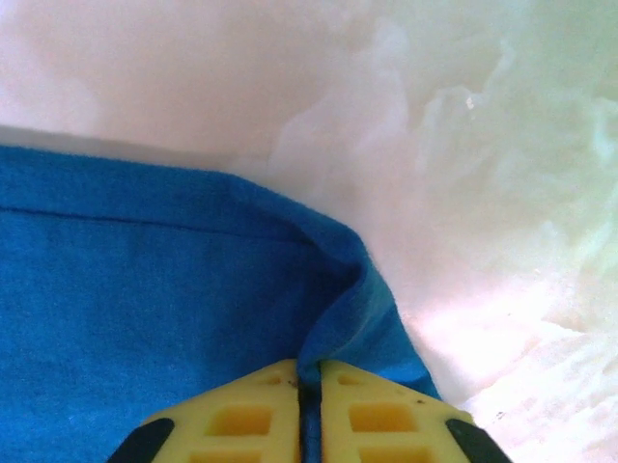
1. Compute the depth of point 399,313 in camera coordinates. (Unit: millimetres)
99 mm
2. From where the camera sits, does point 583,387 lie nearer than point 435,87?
no
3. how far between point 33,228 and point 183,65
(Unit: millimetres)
39 mm
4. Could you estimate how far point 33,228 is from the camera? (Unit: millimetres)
67 mm
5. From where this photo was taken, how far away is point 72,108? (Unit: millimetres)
64 mm
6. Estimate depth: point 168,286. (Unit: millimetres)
78 mm
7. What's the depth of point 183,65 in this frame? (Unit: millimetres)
66 mm
